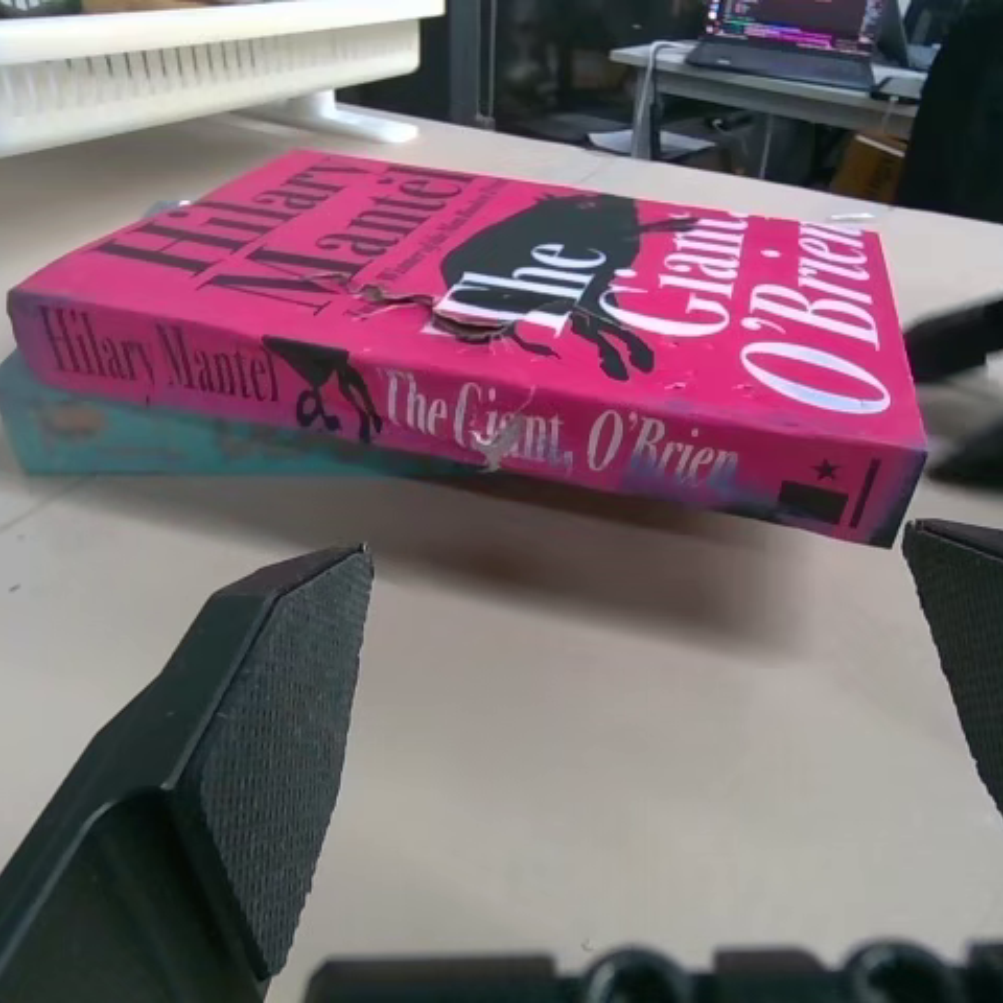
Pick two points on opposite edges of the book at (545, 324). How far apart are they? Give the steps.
True size ≈ 24.2 cm
Endpoints: (98, 240), (915, 395)
Size in pixels = √((915 − 98)² + (395 − 240)²) = 832 px
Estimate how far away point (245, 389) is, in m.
0.216
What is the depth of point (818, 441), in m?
0.189
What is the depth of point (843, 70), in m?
1.162
